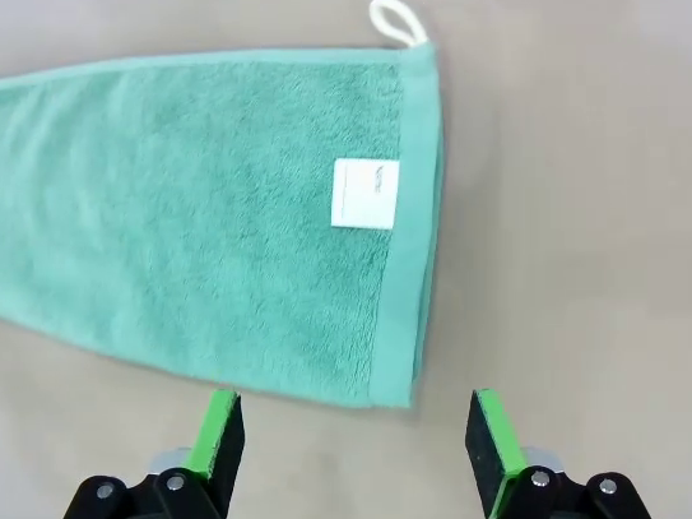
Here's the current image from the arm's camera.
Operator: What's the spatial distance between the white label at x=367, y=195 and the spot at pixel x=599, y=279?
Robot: 0.124 meters
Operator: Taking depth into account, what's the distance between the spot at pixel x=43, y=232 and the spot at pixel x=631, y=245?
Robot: 0.351 meters
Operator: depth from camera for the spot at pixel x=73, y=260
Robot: 0.259 meters
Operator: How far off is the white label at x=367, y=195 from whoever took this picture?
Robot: 0.219 meters
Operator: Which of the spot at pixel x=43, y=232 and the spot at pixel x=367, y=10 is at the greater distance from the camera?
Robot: the spot at pixel x=43, y=232
